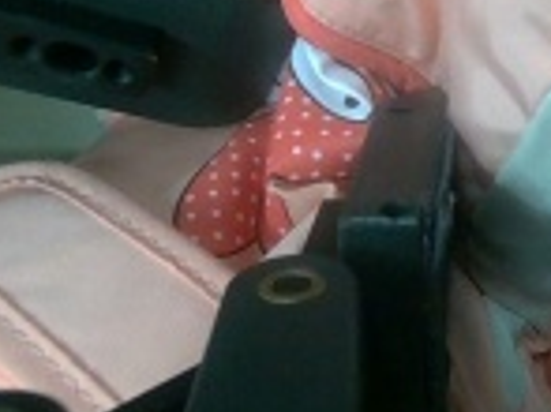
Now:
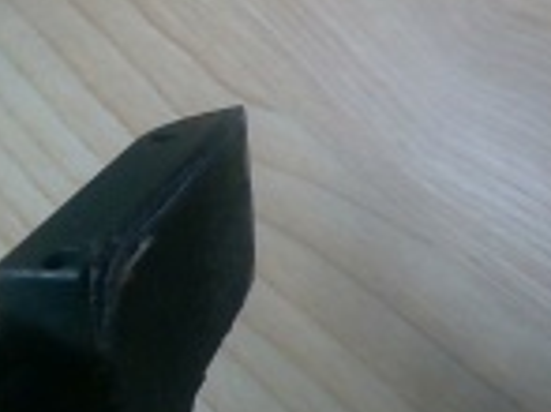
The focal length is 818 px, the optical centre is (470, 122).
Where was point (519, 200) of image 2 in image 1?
out of view
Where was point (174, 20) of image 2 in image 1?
out of view
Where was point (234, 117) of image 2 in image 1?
on the gripper
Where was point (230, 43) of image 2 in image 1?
out of view
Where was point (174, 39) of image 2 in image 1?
out of view
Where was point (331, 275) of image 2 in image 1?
out of view
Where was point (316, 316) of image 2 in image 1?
out of view
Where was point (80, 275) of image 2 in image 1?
on the gripper
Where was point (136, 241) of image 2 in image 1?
on the gripper
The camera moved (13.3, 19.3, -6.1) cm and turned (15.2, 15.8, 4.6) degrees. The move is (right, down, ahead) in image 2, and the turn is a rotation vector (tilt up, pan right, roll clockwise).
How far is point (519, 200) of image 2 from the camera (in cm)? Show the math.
In image 1: out of view, so can't triangulate
Depth by eye ≈ 14.5 cm
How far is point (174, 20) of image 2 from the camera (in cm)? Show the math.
In image 1: out of view, so can't triangulate
Depth by eye ≈ 17.1 cm
